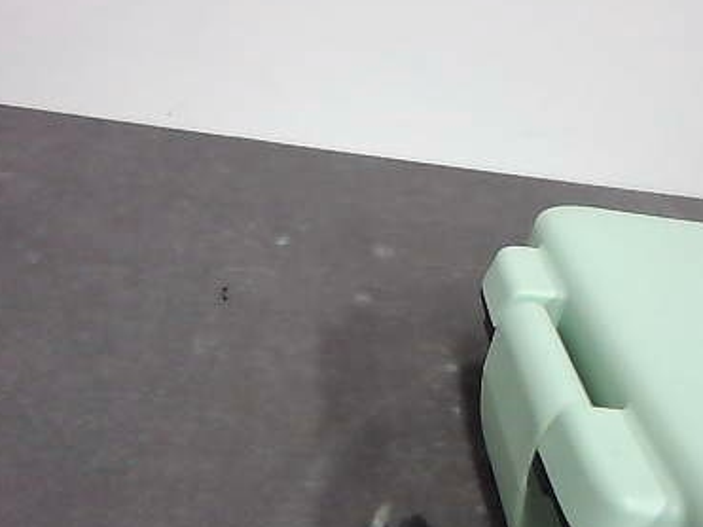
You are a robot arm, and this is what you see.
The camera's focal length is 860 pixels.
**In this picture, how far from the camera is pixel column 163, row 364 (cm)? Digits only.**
38.4

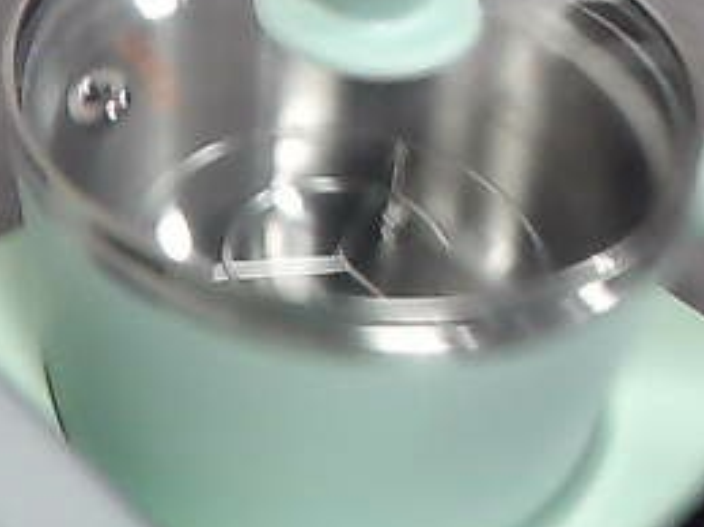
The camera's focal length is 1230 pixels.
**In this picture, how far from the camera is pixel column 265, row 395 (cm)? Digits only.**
23.9

